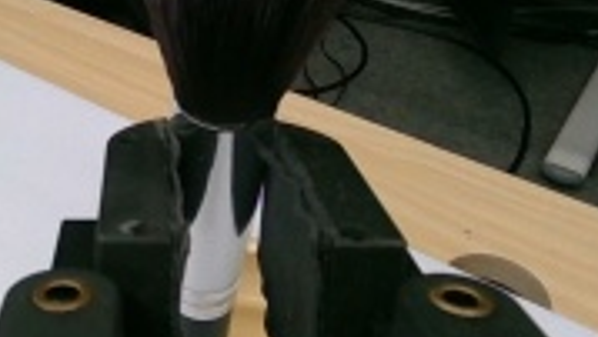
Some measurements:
the brush at pixel column 225, row 111 depth estimate (centimeters)	9
farther one between the point at column 128, row 8 and the point at column 135, row 75	point at column 128, row 8
the point at column 432, row 55 depth estimate (centimeters)	164
lens-to-point at column 349, row 95 distance (centimeters)	153
the point at column 359, row 31 depth value (centimeters)	169
distance camera to the point at column 148, row 85 (centimeters)	46
measured depth of the point at column 85, row 61 (centimeters)	47
the point at column 85, row 61 to the brush at pixel column 225, row 111 straight line (centimeters)	42
